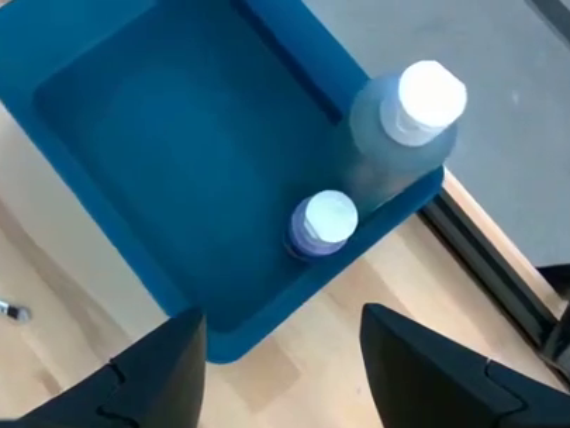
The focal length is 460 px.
**From which side should air be blown at the taller grey bottle at (401, 134) to move it away from the photo's middle, left or right?**
Left

**Where would the taller grey bottle at (401, 134) land, top or bottom, once the image is given a quarter-turn clockwise?**
Bottom

